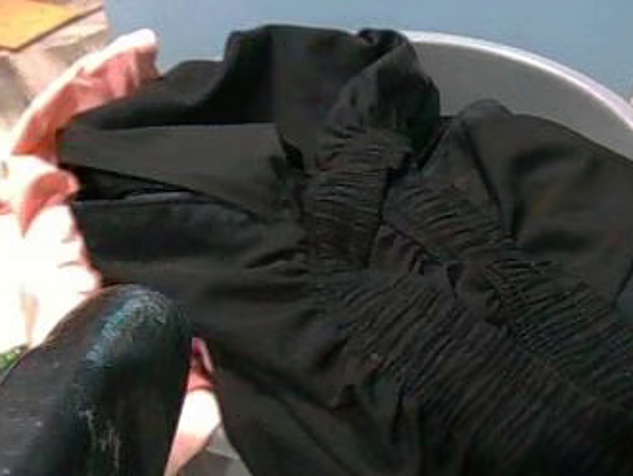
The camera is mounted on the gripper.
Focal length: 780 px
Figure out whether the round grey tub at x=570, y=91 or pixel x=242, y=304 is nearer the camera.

Pretty sure it's pixel x=242, y=304.

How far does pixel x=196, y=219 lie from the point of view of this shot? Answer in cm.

32.6 cm, roughly.

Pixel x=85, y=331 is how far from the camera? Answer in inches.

3.2 in, roughly.

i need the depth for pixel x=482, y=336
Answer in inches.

Its depth is about 10.8 in.

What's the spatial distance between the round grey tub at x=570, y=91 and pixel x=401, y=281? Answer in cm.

approx 21.5 cm

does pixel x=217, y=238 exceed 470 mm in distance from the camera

nope

